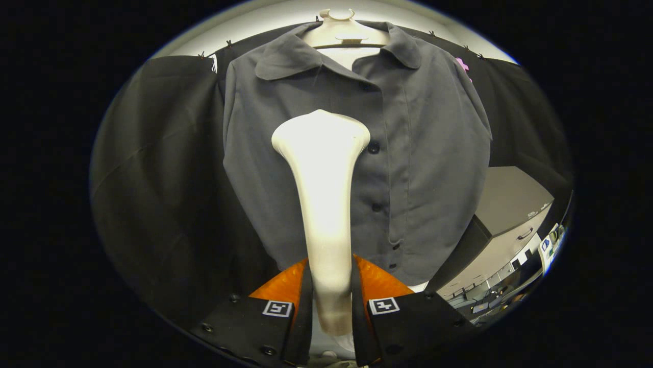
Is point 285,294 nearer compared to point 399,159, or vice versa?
point 285,294

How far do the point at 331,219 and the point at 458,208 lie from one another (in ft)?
0.95

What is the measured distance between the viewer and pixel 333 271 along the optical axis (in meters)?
0.11

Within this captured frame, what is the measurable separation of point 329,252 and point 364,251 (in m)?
0.22

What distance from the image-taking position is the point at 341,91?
0.18 metres

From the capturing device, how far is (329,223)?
116 millimetres

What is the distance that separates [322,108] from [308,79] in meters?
0.05

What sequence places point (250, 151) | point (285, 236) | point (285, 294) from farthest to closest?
1. point (285, 236)
2. point (250, 151)
3. point (285, 294)

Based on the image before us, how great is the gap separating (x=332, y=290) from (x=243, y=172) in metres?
0.23

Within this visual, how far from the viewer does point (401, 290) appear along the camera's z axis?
75mm

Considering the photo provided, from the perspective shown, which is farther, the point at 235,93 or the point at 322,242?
the point at 235,93

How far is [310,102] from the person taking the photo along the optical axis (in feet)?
0.63

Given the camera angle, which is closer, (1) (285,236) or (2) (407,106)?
(2) (407,106)

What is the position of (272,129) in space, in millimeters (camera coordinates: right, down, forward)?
(-81, -92, 205)

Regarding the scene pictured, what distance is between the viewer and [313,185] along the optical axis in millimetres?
122

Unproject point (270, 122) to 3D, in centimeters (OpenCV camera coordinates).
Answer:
(-8.4, -10.3, 20.2)

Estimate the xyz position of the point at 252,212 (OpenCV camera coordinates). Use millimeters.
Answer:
(-137, 51, 259)

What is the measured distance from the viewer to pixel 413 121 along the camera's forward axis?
0.655ft

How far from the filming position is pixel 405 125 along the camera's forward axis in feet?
0.66

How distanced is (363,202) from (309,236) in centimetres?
14.7

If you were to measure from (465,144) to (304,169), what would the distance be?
27.7 cm

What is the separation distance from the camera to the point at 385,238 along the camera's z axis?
0.917 ft

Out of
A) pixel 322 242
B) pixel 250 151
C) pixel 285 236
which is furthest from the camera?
pixel 285 236
